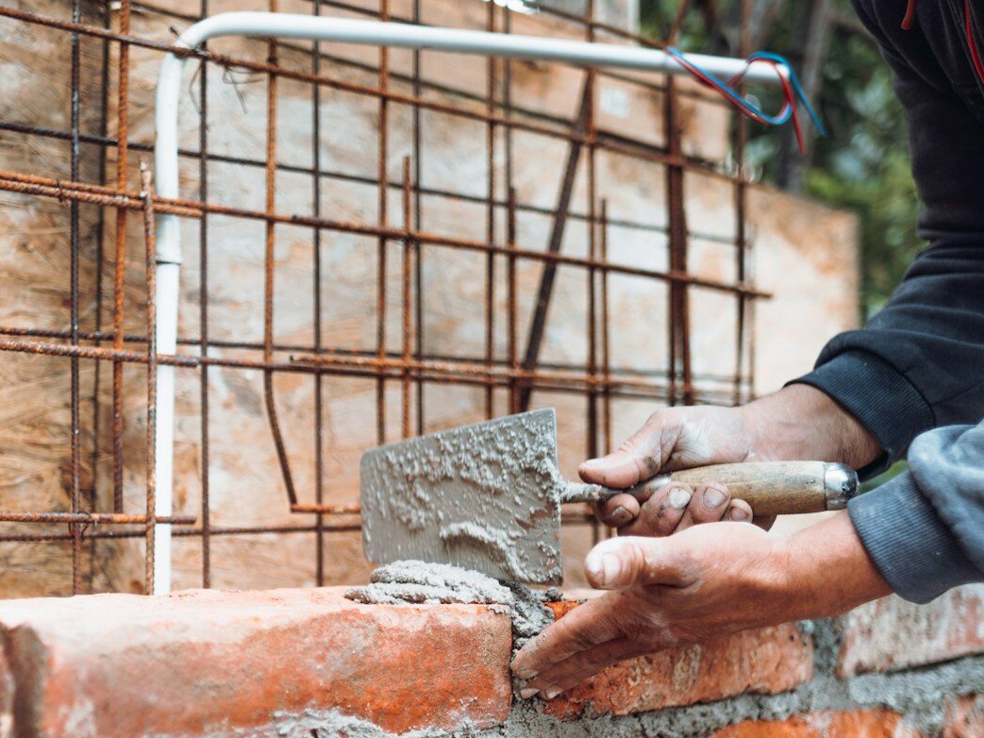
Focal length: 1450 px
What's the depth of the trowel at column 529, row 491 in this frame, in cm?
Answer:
About 75.8 centimetres.
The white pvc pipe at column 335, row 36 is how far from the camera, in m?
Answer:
I'd say 1.043 metres.
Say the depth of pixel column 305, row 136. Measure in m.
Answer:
Approximately 1.384 metres.
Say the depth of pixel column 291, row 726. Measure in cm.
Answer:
I'd estimate 67.7 centimetres.
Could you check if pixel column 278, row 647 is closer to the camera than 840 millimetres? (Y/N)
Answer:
Y
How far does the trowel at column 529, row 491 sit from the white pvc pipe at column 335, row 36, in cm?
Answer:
Close to 44.8 centimetres.
